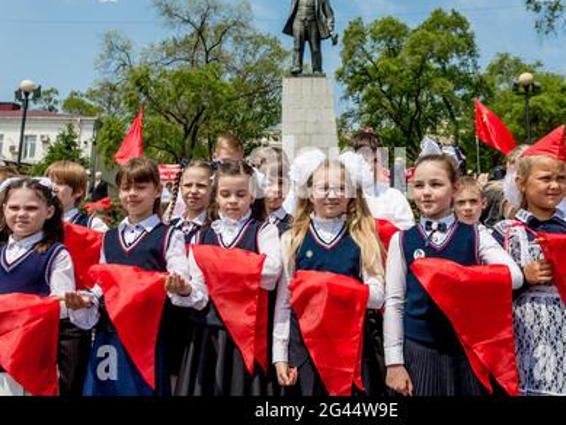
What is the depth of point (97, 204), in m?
4.875
